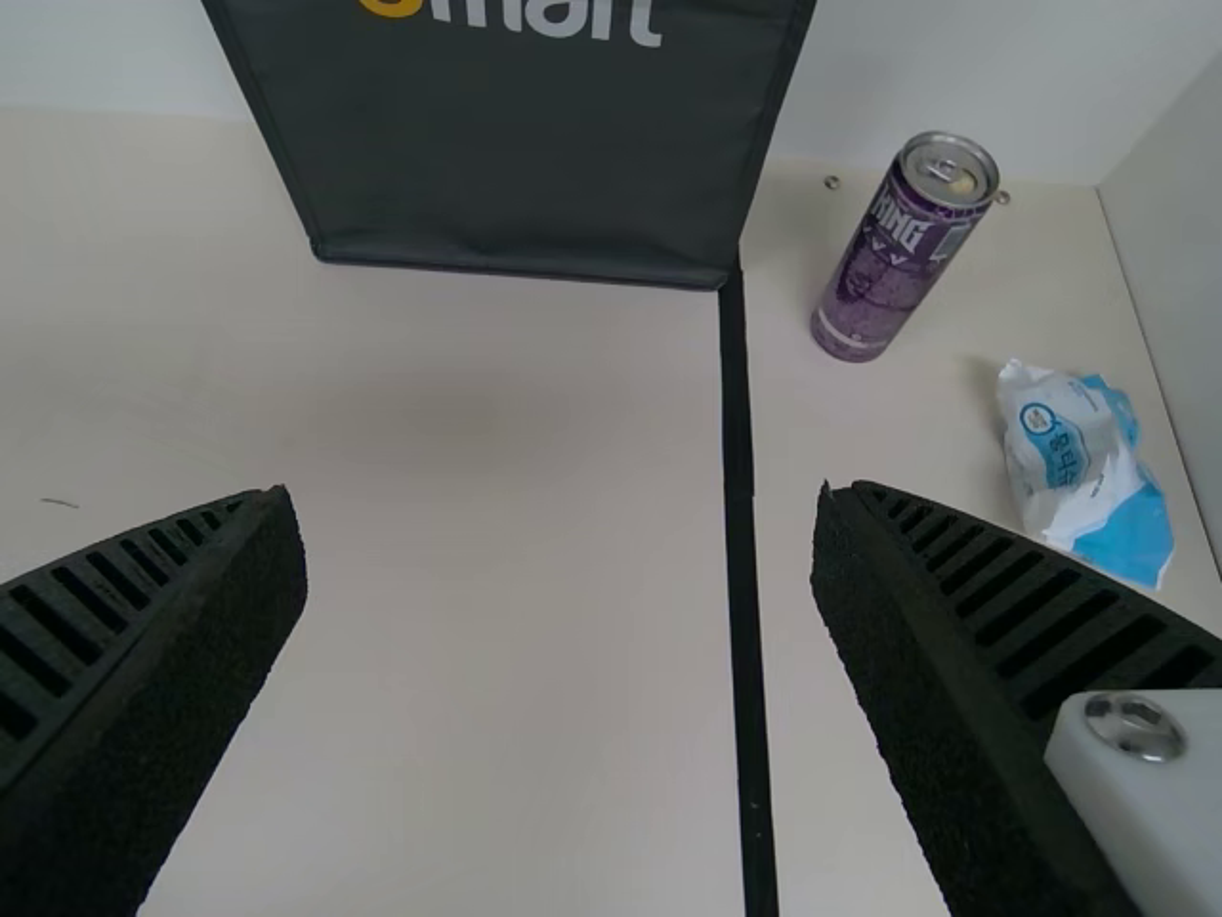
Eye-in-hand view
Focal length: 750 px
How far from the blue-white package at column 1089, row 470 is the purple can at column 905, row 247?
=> 17.1 centimeters.
